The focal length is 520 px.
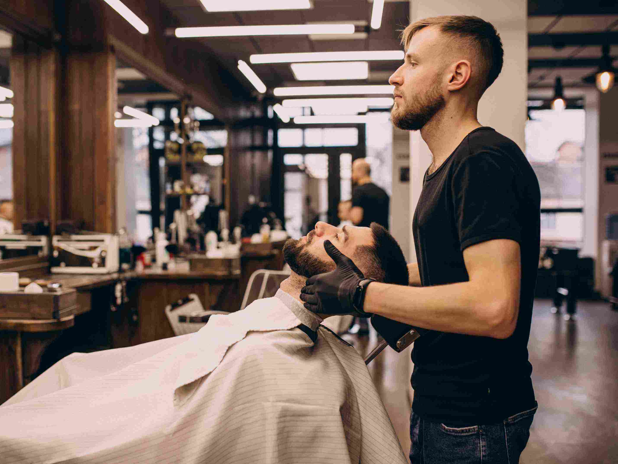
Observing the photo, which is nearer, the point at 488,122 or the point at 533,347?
the point at 488,122

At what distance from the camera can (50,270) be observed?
3636 millimetres

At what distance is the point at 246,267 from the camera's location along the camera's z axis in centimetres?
599

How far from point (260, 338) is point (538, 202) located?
732mm

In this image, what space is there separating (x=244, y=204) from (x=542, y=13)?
16.6 ft

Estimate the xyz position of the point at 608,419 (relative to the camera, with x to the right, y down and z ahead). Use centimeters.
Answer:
(191, 119, 336)

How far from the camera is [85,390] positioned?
1.34m

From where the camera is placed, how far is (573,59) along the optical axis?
721 centimetres

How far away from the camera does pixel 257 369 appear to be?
1.25 m

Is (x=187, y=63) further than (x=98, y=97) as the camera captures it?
Yes

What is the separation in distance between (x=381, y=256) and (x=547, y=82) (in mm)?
8168

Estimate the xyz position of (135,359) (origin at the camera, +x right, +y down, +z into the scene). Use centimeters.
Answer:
(-53, 39, 158)

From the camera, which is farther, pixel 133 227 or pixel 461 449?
pixel 133 227

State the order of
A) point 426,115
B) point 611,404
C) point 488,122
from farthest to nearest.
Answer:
1. point 611,404
2. point 488,122
3. point 426,115

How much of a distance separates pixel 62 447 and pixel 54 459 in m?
0.03

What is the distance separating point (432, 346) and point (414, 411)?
0.18 meters

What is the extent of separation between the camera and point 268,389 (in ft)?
4.02

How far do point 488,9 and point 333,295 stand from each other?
2.67m

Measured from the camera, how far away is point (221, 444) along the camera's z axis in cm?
118

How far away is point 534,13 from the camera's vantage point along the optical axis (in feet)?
18.0

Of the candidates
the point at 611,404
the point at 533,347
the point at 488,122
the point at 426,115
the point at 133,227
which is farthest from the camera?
the point at 133,227

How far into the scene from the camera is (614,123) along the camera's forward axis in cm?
852

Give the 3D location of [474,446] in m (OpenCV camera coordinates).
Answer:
(0.33, 0.43, 1.05)
